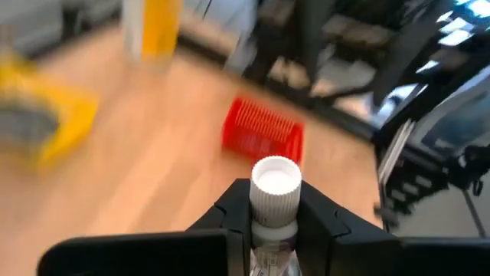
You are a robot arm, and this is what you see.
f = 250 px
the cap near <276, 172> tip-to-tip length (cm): 2.4
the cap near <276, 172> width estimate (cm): 1.6
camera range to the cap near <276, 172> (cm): 8.3
